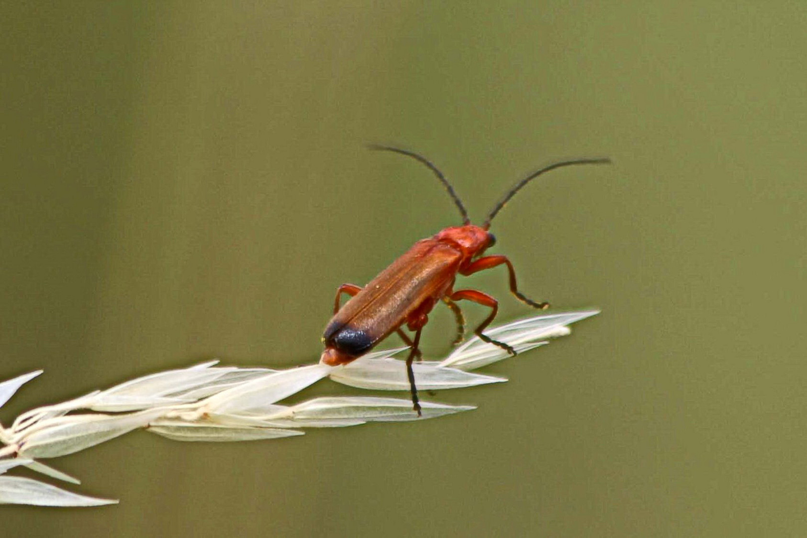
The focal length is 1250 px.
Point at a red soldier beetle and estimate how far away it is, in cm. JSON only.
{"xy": [424, 283], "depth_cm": 5.6}
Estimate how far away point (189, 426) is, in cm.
3.8
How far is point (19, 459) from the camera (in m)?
0.036
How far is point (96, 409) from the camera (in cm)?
3.9
